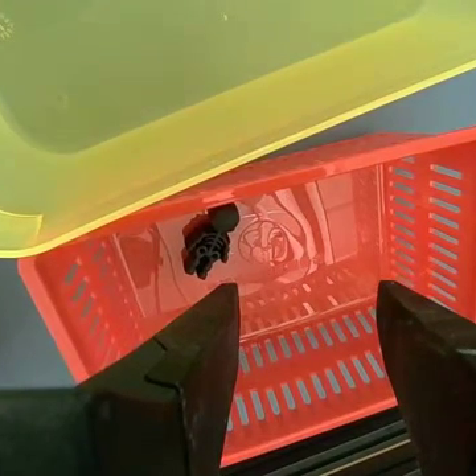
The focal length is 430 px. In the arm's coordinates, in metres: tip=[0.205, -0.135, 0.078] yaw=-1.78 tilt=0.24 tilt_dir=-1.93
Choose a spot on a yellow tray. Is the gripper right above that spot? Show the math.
Yellow tray: at (44, 111)
Going straight down, the gripper lands at: (244, 205)
Gap right in the image ≈ -0.072 m
Gap up in the image ≈ 0.042 m
Image right, in the arm's axes = (cos(yaw), sin(yaw)) = (cos(-1.78), sin(-1.78)) = (-0.208, -0.978)
Image up, in the arm's axes = (-sin(yaw), cos(yaw)) = (0.978, -0.208)
Move = gap right × image right + gap up × image up = -0.072 × (-0.208, -0.978) + 0.042 × (0.978, -0.208) = (0.056, 0.062) m
New position = tip + move = (0.205, -0.135) + (0.056, 0.062) = (0.261, -0.073) m
Length of the move = √(0.056² + 0.062²) = 0.084 m
Lined up (within 0.02 m)? 0.084 ≥ 0.02, so no
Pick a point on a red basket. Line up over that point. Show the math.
Red basket: at (366, 210)
Going straight down, the gripper lands at: (244, 205)
Gap right in the image ≈ 0.059 m
Gap up in the image ≈ -0.007 m
Image right, in the arm's axes = (cos(yaw), sin(yaw)) = (cos(-1.78), sin(-1.78)) = (-0.208, -0.978)
Image up, in the arm's axes = (-sin(yaw), cos(yaw)) = (0.978, -0.208)
Move = gap right × image right + gap up × image up = 0.059 × (-0.208, -0.978) + (-0.007) × (0.978, -0.208) = (-0.019, -0.056) m
New position = tip + move = (0.205, -0.135) + (-0.019, -0.056) = (0.186, -0.191) m
Length of the move = √((-0.019)² + (-0.056)²) = 0.059 m
Lined up before moving (within 0.02 m)? 0.059 ≥ 0.02, so no
